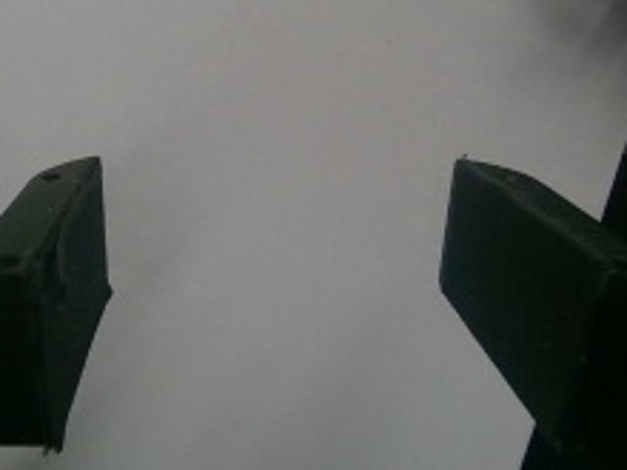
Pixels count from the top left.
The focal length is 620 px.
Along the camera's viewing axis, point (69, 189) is 9cm out.
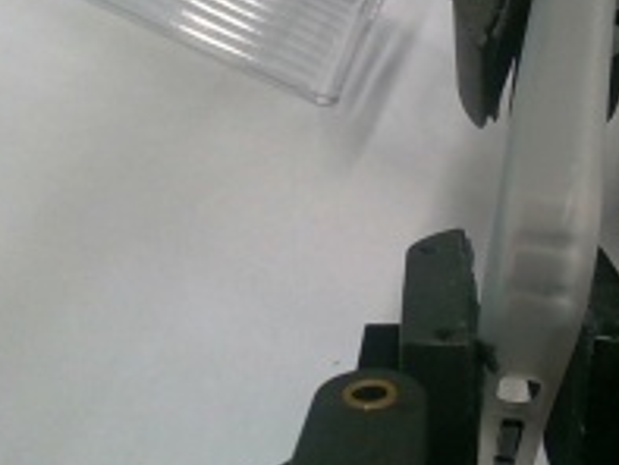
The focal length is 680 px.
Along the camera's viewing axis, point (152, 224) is 26cm out.
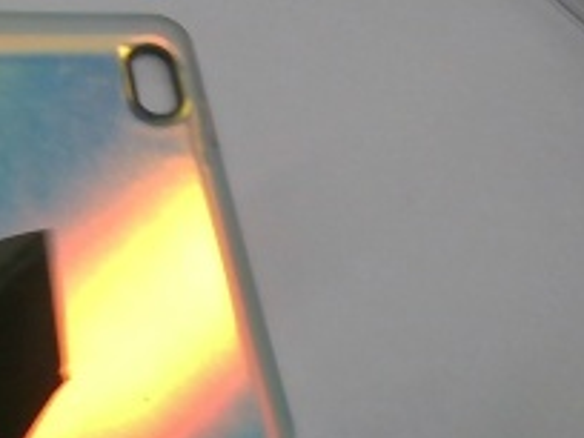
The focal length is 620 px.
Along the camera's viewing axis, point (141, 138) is 19cm out.
